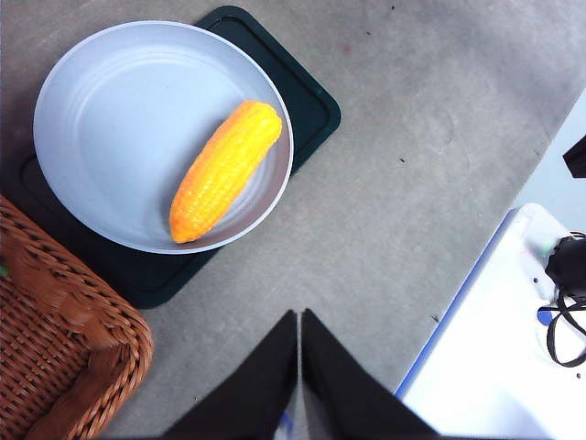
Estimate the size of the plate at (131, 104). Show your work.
Actual size ≈ 20.0 cm
Edge pixels: (34, 137), (292, 137)
Size in the image = 292 − 34 = 258 px
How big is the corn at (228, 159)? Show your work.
Actual size ≈ 13.7 cm
Edge pixels: (174, 239), (267, 104)
Size in the image = √((267 − 174)² + (239 − 104)²) = 164 px
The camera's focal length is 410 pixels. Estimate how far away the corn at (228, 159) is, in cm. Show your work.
Distance from the camera = focal length × actual size ÷ size in the image = 410 × 13.7 ÷ 164 = 34.2 cm
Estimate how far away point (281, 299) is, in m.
0.367
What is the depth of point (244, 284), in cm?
36.0
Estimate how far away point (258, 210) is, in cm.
35.2
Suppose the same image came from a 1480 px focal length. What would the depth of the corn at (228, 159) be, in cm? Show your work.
Distance from the camera = focal length × actual size ÷ size in the image = 1480 × 13.7 ÷ 164 = 123.6 cm
